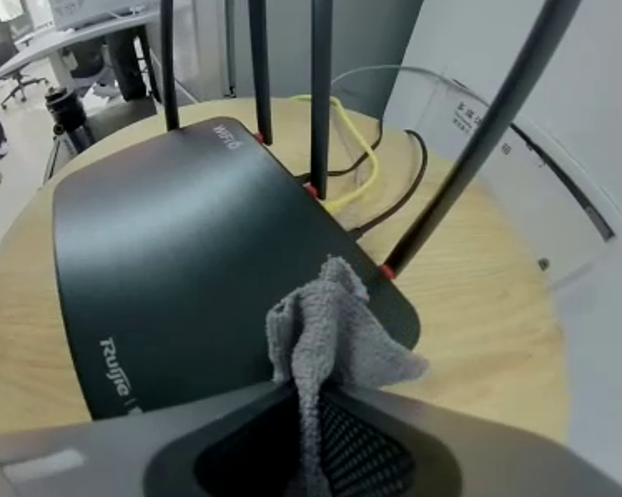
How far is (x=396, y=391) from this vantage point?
0.490 feet

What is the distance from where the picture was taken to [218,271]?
13.1 cm

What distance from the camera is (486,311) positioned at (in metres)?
0.19

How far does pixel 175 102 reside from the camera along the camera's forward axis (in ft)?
0.64

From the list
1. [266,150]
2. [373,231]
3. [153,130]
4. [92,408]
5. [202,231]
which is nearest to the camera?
[92,408]

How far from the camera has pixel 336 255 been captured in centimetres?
14.7

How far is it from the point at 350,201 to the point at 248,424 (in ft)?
0.65

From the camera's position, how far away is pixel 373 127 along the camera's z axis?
1.082ft

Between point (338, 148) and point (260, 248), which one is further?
point (338, 148)

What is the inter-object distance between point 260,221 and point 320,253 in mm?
42

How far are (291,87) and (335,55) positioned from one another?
0.12m

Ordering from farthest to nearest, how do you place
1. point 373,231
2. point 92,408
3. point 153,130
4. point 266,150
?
point 153,130, point 373,231, point 266,150, point 92,408

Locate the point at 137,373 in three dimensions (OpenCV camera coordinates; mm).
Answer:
(-82, 59, 96)

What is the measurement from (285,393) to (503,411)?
0.595ft

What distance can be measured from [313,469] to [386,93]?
786mm

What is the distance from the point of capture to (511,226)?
0.26 metres

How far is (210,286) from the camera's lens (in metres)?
0.13

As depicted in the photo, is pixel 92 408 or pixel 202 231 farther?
pixel 202 231

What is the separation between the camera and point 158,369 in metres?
0.10

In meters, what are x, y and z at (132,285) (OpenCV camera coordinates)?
(-0.098, 0.019, 0.119)

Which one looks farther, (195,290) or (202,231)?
(202,231)

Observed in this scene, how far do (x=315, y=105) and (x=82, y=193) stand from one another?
0.595ft

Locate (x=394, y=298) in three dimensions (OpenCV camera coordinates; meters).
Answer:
(0.048, 0.028, 0.136)
